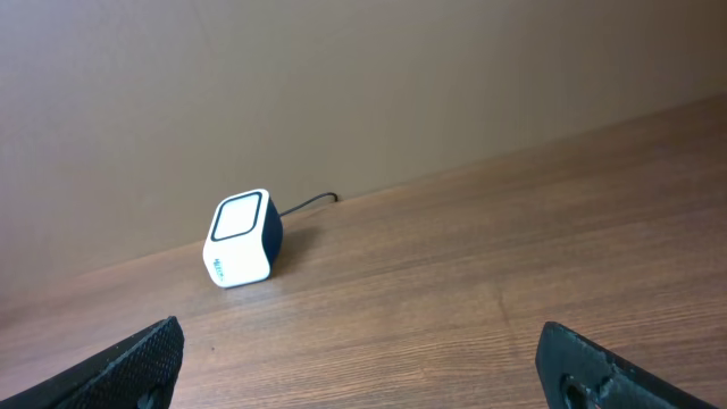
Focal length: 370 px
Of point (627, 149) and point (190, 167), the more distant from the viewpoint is point (190, 167).
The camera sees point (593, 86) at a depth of fifty-five centimetres.
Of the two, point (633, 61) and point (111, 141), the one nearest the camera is point (633, 61).
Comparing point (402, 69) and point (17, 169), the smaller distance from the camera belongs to point (402, 69).
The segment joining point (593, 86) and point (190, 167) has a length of sixty-six centimetres.
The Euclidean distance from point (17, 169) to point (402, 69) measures seventy centimetres.
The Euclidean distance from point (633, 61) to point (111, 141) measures eighty-three centimetres.
